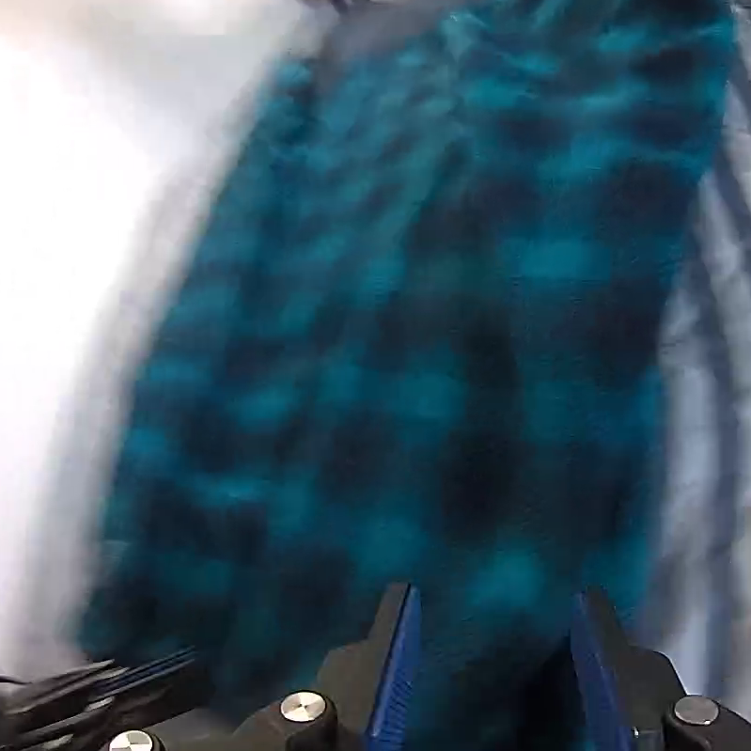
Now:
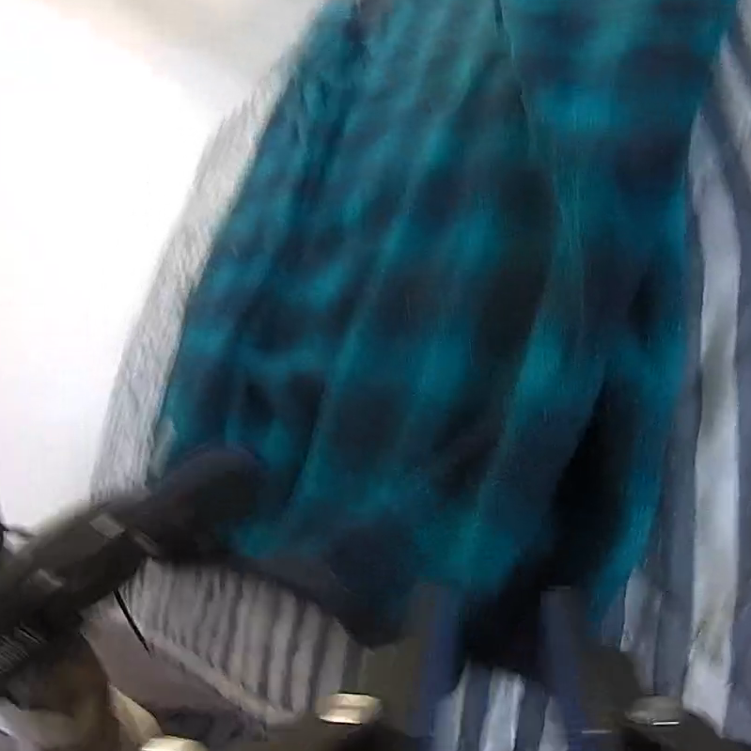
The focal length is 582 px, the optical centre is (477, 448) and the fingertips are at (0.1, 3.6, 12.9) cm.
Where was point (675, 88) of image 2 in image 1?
[651, 223]
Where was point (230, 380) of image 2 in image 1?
[171, 493]
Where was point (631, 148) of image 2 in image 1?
[600, 292]
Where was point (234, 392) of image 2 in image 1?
[174, 508]
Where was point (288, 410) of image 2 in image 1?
[226, 540]
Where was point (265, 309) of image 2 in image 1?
[207, 419]
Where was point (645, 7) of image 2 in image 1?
[621, 116]
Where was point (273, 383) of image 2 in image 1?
[212, 506]
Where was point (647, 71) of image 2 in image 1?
[620, 199]
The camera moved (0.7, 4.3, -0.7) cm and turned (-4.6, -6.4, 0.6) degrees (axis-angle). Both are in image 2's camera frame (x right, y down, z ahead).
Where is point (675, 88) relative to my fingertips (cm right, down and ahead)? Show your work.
In image 1: (651, 223)
Lens distortion: too large to triangulate
Depth by eye ~ 18.8 cm
Right of the camera ~ 7.8 cm
Down from the camera ~ -14.2 cm
Offset = (right, down, depth) - fingertips = (7.8, -14.2, 18.8) - (0.1, 3.6, 12.9) = (7.7, -17.8, 5.9) cm
Between the fingers? no
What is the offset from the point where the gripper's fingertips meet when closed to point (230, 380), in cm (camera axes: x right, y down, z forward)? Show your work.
In image 1: (171, 493)
Lens distortion: too large to triangulate
Depth by eye ~ 30.7 cm
Right of the camera ~ -14.0 cm
Down from the camera ~ -3.9 cm
Offset = (right, down, depth) - fingertips = (-14.0, -3.9, 30.7) - (0.1, 3.6, 12.9) = (-14.1, -7.5, 17.8) cm
Between the fingers? no
